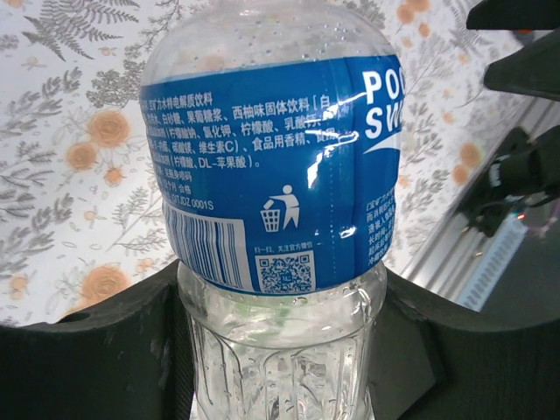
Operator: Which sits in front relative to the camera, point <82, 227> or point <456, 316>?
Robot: Point <456, 316>.
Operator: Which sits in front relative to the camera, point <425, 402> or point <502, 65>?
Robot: Point <425, 402>.
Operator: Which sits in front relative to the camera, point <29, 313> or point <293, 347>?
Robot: Point <293, 347>.
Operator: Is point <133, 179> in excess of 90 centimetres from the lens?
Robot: No.
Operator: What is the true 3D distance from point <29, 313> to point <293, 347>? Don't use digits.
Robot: Thirty-five centimetres.
